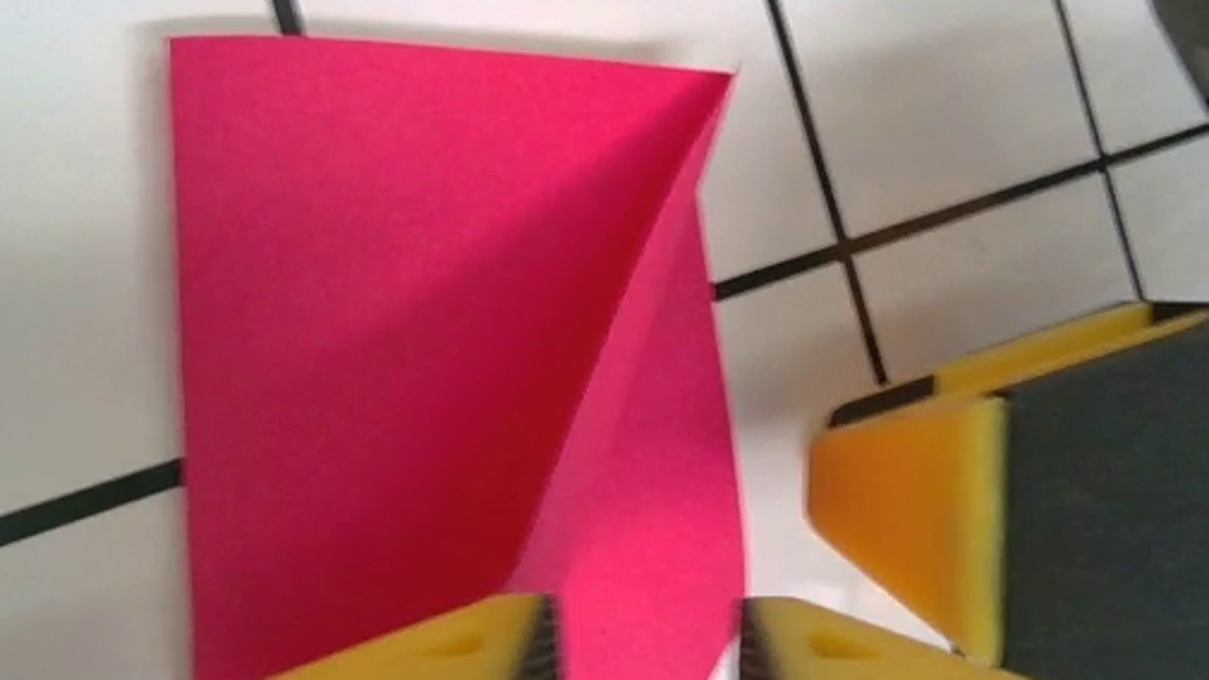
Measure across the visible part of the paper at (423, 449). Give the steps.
Actual span ≈ 9.2 cm
Edge pixels: (187, 457), (728, 440)
Apparent span = √((728 − 187)² + (457 − 440)²) = 541 px
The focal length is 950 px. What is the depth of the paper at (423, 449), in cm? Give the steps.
Distance from the camera = focal length × actual span / apparent span = 950 × 9.2 / 541 = 16.2 cm
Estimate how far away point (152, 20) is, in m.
0.138
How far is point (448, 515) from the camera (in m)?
0.148
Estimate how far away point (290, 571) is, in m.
0.137
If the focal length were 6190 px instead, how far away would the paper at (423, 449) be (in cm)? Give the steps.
Distance from the camera = focal length × actual span / apparent span = 6190 × 9.2 / 541 = 105.3 cm
